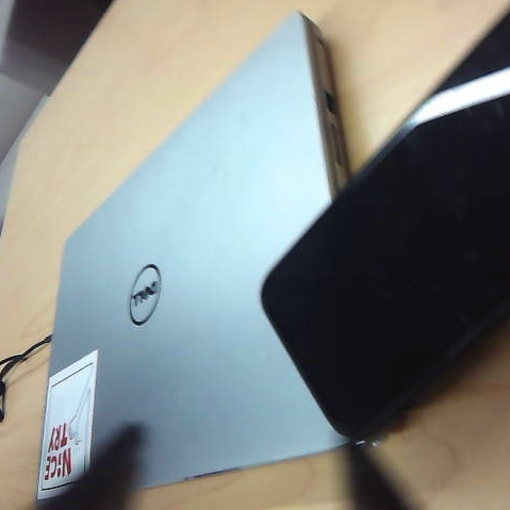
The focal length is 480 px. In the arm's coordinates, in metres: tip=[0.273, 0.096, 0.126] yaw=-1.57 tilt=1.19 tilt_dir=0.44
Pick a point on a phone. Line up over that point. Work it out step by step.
Phone: at (500, 180)
Spot straight below the gripper: (483, 465)
Offset right in the picture: about 0.029 m
Offset up in the picture: about 0.086 m
Picture right, in the arm's axes = (cos(yaw), sin(yaw)) = (cos(-1.57), sin(-1.57)) = (0.001, -1.000)
Picture up, in the arm's axes = (-sin(yaw), cos(yaw)) = (1.000, 0.001)
Move = offset right * picture right + offset up * picture up = 0.029 * (0.001, -1.000) + 0.086 * (1.000, 0.001) = (0.086, -0.029) m
New position = tip + move = (0.273, 0.096) + (0.086, -0.029) = (0.359, 0.067) m
Length of the move = sqrt(0.086^2 + (-0.029)^2) = 0.091 m
Lined up before moving (within 0.02 m)? 0.091 >= 0.02, so no
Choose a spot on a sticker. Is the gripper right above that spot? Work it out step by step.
Sticker: at (69, 402)
Spot straight below the gripper: (483, 465)
Offset right in the picture: about -0.304 m
Offset up in the picture: about 0.044 m
Picture right, in the arm's axes = (cos(yaw), sin(yaw)) = (cos(-1.57), sin(-1.57)) = (0.001, -1.000)
Picture up, in the arm's axes = (-sin(yaw), cos(yaw)) = (1.000, 0.001)
Move = offset right * picture right + offset up * picture up = -0.304 * (0.001, -1.000) + 0.044 * (1.000, 0.001) = (0.044, 0.304) m
New position = tip + move = (0.273, 0.096) + (0.044, 0.304) = (0.317, 0.400) m
Length of the move = sqrt(0.044^2 + 0.304^2) = 0.307 m
Lined up (within 0.02 m)? 0.307 >= 0.02, so no
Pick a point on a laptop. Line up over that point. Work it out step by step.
Laptop: at (169, 262)
Spot straight below the gripper: (483, 465)
Offset right in the picture: about -0.173 m
Offset up in the picture: about 0.116 m
Picture right, in the arm's axes = (cos(yaw), sin(yaw)) = (cos(-1.57), sin(-1.57)) = (0.001, -1.000)
Picture up, in the arm's axes = (-sin(yaw), cos(yaw)) = (1.000, 0.001)
Move = offset right * picture right + offset up * picture up = -0.173 * (0.001, -1.000) + 0.116 * (1.000, 0.001) = (0.116, 0.173) m
New position = tip + move = (0.273, 0.096) + (0.116, 0.173) = (0.389, 0.269) m
Length of the move = sqrt(0.116^2 + 0.173^2) = 0.208 m
Lined up before moving (within 0.02 m)? 0.208 >= 0.02, so no
